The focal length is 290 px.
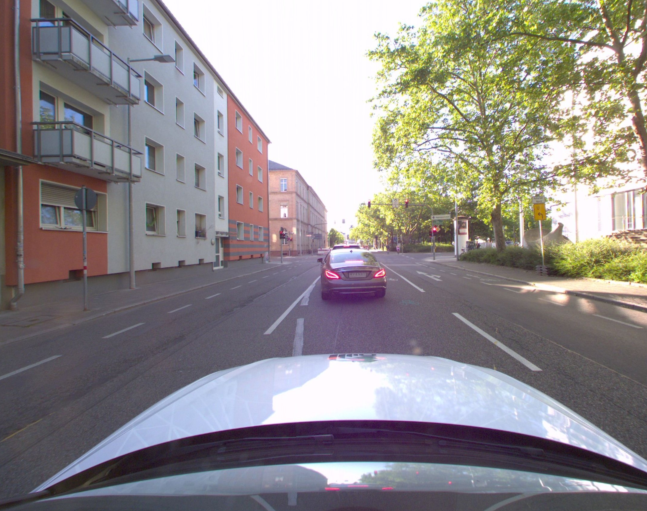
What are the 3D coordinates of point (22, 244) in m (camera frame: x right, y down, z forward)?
(-7.59, -0.29, 8.12)

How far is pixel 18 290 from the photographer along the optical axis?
8361 millimetres

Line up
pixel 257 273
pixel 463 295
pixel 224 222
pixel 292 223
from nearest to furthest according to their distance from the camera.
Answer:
pixel 463 295 → pixel 257 273 → pixel 224 222 → pixel 292 223

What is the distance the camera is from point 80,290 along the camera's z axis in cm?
1011

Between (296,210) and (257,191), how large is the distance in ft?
66.2

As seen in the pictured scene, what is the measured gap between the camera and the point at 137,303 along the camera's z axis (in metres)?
9.20

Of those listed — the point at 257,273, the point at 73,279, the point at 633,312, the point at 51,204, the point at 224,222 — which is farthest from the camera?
the point at 224,222

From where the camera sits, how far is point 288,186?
46836 millimetres

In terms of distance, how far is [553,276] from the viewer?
11427 millimetres

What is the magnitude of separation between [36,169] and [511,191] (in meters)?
23.5

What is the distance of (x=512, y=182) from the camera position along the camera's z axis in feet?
57.7

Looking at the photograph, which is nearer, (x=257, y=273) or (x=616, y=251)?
(x=616, y=251)

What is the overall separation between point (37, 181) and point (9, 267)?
7.65 ft

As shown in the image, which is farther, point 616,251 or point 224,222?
point 224,222

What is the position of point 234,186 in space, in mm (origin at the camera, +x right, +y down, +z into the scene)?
(-6360, -5043, 21721)

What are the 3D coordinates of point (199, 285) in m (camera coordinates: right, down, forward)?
(-5.13, 1.21, 12.87)

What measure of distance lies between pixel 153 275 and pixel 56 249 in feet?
14.7

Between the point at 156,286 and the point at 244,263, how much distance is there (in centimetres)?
1168

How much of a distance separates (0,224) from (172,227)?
670 centimetres

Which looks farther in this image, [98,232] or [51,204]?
[98,232]

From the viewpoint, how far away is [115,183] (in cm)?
1086

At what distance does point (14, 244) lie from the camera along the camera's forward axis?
8.11m

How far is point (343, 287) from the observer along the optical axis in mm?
7571
